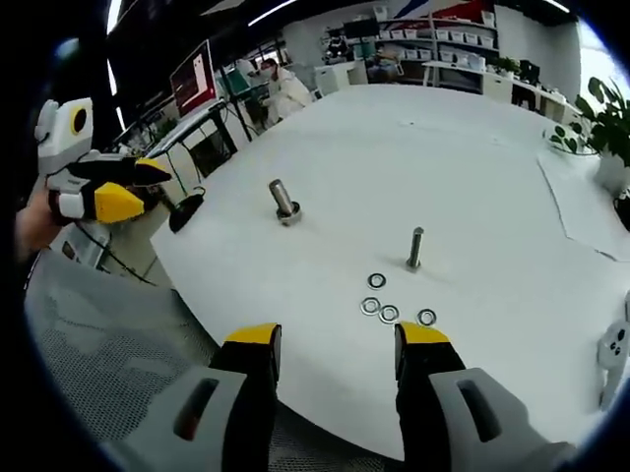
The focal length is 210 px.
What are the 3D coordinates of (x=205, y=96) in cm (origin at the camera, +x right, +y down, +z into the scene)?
(-42.4, -47.0, 49.4)

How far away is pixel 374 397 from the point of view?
0.452ft

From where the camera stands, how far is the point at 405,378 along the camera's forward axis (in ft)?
0.217

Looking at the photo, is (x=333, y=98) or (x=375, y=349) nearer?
(x=375, y=349)

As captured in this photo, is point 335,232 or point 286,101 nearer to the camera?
point 335,232

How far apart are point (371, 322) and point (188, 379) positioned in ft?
0.552

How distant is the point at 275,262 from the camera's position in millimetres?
262

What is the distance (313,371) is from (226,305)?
0.141 m

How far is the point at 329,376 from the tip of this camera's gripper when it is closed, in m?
0.082

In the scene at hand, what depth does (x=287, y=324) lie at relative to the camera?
0.664ft

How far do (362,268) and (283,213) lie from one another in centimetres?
14.0

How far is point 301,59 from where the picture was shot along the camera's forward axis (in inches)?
137.42

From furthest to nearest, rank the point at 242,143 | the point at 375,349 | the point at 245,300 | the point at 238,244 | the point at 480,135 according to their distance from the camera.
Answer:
the point at 242,143, the point at 480,135, the point at 238,244, the point at 245,300, the point at 375,349

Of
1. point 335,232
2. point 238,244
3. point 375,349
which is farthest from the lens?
point 238,244

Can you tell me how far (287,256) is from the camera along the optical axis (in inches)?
10.36

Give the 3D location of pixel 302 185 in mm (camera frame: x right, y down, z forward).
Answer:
(-48, -88, 359)

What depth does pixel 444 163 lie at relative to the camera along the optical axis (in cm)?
31.5

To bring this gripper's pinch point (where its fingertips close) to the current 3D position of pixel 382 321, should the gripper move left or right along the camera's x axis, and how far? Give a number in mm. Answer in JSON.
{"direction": "right", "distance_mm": 39}

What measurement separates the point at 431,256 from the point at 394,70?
4.594 meters

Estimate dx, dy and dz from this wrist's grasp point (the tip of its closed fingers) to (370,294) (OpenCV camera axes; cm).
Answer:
(3.0, 0.6, 7.8)

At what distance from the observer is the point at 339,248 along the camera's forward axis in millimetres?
253

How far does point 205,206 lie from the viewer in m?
0.414

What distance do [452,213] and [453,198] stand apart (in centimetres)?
3.4

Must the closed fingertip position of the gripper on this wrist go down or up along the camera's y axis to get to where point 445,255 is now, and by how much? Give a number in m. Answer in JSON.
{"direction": "up", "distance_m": 0.032}

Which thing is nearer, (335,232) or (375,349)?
(375,349)

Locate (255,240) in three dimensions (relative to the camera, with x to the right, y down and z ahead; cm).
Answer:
(-11.2, 0.8, 29.7)

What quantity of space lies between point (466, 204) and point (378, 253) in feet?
0.498
